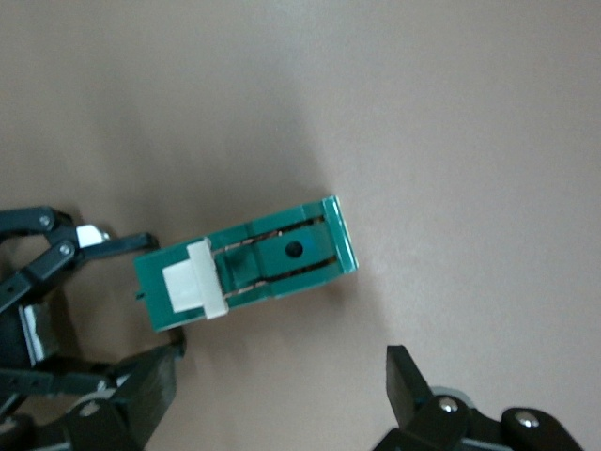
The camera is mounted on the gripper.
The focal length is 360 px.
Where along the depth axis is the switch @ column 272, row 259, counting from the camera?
I'd say 18.1 cm.
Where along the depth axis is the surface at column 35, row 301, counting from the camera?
I'd say 19.8 cm.
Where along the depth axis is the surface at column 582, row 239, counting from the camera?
I'd say 22.2 cm.
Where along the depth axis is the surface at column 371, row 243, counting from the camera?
I'd say 22.6 cm.
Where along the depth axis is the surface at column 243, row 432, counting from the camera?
I'd say 22.8 cm.
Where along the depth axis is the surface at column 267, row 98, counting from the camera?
I'd say 22.8 cm.
